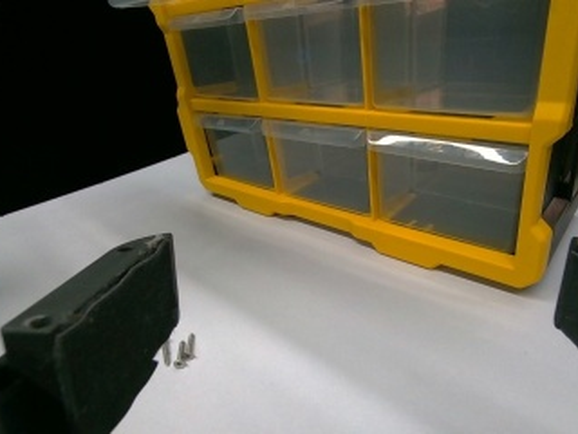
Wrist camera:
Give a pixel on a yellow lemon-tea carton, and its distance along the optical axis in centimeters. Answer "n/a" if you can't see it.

n/a

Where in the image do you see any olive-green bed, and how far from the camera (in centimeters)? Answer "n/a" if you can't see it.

n/a

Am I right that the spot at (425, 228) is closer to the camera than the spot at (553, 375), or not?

no

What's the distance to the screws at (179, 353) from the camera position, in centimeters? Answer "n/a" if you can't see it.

27.1cm

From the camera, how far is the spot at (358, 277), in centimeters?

30.8cm

